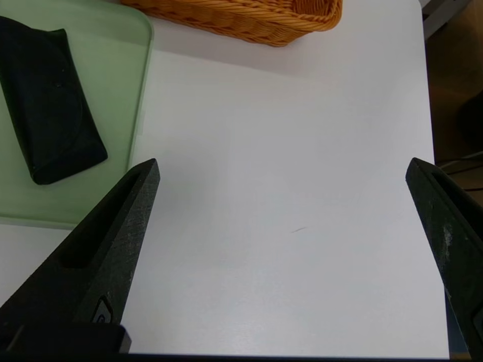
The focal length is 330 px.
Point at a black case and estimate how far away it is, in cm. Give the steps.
Location: (57, 134)
Endpoints: (20, 23), (72, 174)
Span in pixels = sqrt((72 - 20)^2 + (174 - 23)^2) = 160 px
Actual span: about 16.8 cm
Distance = focal length * actual span / span in pixels = 330 * 16.8 / 160 = 34.6 cm
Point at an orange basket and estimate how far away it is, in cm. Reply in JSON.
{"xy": [267, 21], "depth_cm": 36.3}
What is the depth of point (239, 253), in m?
0.37
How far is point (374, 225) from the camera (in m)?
0.42
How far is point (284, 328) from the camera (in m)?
0.36
